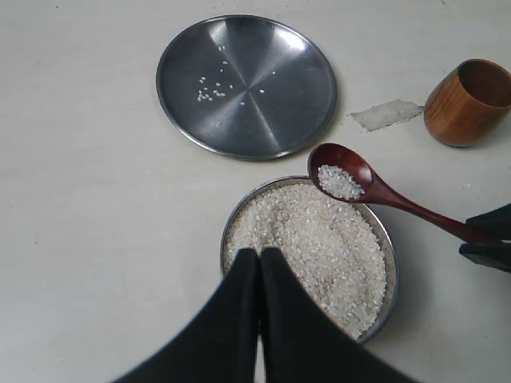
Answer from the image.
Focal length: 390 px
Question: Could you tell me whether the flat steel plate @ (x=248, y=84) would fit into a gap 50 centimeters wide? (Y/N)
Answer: Y.

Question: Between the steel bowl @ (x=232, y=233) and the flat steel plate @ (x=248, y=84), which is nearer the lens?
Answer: The steel bowl.

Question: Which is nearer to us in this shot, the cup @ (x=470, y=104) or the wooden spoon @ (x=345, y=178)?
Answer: The wooden spoon.

